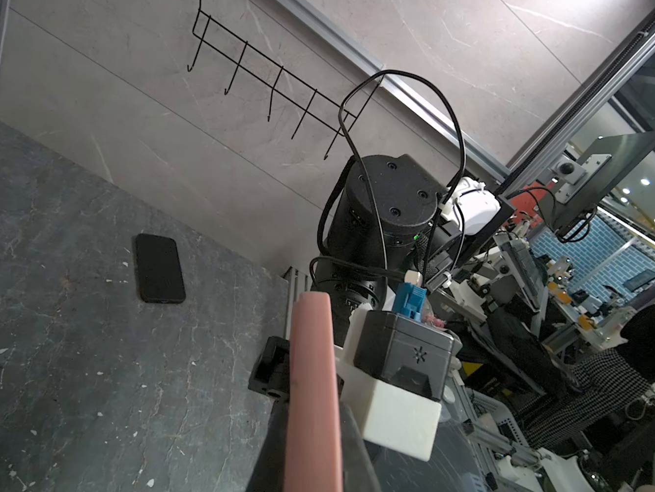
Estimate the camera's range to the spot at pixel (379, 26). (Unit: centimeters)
61.3

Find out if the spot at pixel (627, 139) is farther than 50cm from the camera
yes

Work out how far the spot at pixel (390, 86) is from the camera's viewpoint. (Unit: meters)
0.644

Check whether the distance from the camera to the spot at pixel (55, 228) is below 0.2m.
no

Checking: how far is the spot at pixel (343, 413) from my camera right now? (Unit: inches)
3.5

